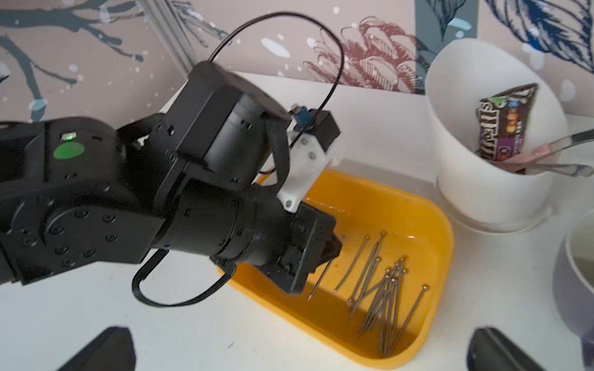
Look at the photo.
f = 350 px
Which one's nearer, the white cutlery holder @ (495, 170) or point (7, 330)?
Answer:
The white cutlery holder @ (495, 170) is closer to the camera.
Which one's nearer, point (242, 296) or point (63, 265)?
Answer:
Point (63, 265) is closer to the camera.
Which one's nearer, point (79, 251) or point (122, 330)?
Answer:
Point (122, 330) is closer to the camera.
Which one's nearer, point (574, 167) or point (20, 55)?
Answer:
Point (574, 167) is closer to the camera.
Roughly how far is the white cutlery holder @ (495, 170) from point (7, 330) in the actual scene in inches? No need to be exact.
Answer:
~26 inches
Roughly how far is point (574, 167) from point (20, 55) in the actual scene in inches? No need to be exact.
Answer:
About 30 inches, straight-line.
